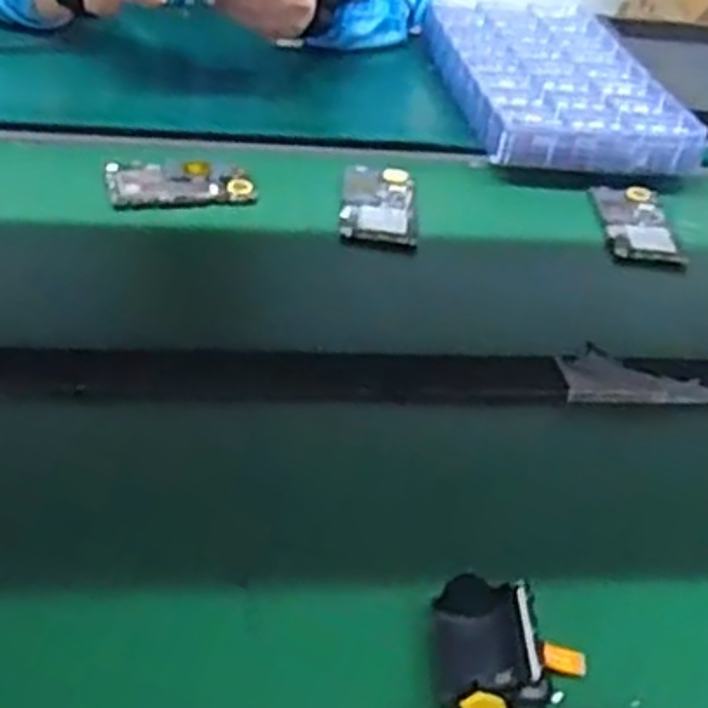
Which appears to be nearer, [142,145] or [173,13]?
[142,145]

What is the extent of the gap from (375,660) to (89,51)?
84.1cm

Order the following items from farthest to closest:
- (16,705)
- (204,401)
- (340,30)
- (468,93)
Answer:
(340,30), (468,93), (204,401), (16,705)

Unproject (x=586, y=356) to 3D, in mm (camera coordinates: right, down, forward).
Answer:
(167, 2, 745)

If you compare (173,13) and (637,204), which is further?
(173,13)

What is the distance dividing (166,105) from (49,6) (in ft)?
0.57

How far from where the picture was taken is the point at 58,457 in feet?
2.13

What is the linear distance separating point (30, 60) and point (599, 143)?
612 mm

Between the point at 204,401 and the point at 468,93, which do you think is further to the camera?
the point at 468,93

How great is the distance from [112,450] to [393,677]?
25.4 cm

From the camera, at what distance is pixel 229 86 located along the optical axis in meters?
1.18

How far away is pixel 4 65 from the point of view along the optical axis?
3.633ft

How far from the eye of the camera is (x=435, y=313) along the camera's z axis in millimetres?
883

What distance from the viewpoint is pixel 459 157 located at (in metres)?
0.98

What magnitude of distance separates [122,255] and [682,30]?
0.78 meters

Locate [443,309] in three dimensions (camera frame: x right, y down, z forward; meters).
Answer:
(0.076, -0.038, 0.883)

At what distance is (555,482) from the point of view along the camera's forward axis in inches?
29.87

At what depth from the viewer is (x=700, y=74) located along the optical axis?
1216 millimetres

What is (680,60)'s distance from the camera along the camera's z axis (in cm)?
123.1

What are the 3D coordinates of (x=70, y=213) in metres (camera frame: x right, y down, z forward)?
(-0.234, -0.116, 0.841)

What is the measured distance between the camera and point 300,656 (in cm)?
52.3

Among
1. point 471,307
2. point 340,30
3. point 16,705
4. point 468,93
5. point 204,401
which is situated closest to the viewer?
point 16,705

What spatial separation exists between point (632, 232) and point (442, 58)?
34.2 centimetres
